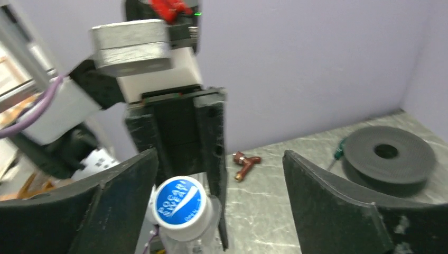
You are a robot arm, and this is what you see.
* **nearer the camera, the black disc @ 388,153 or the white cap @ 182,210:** white cap
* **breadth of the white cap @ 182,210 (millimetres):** 28
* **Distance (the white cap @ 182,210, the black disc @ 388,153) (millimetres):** 646
